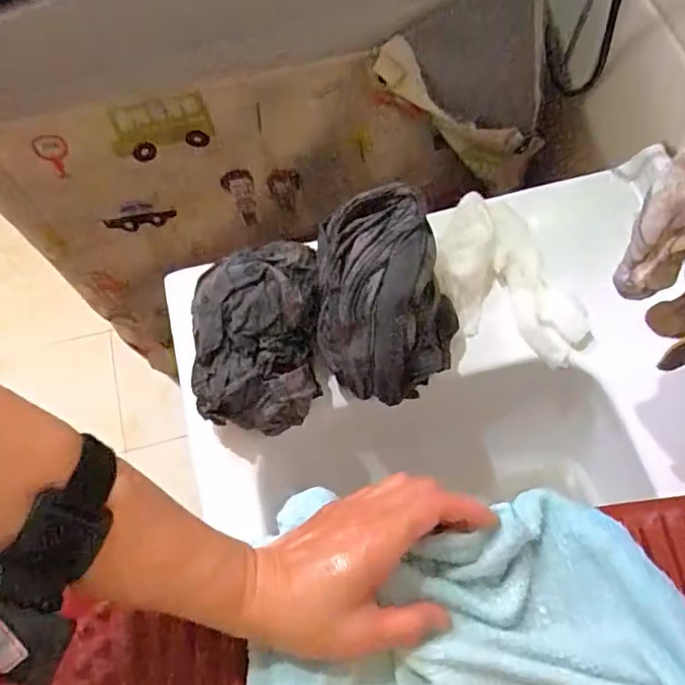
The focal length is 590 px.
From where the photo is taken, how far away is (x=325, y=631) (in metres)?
0.322

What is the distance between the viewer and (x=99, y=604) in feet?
1.257

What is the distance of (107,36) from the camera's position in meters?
0.433

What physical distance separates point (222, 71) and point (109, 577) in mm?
378

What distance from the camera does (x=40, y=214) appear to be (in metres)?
0.563

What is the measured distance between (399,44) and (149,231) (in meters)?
0.312

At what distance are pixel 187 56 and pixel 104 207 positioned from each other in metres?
0.189

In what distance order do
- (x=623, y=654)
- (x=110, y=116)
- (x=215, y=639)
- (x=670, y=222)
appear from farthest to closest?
(x=110, y=116)
(x=215, y=639)
(x=623, y=654)
(x=670, y=222)

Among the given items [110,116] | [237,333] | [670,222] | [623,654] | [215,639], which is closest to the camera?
[670,222]

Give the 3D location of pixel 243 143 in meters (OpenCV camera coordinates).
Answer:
(-0.091, -0.183, 0.541)

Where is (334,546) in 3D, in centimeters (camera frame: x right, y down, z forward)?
(-0.4, 11.7, 33.9)

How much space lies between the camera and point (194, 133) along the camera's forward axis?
52.1cm

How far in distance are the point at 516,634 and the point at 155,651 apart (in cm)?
22.8

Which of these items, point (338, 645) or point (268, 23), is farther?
point (268, 23)

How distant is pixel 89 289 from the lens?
0.690 m

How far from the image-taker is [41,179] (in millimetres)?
527

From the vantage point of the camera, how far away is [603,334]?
0.486 metres

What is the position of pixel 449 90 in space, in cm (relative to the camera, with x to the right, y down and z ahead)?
(9.3, -22.1, 51.5)

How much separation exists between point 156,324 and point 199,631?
471mm

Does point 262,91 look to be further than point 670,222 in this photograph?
Yes

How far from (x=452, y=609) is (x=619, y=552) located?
112 millimetres

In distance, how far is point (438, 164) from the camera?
0.599 m

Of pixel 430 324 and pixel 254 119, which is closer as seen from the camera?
pixel 430 324
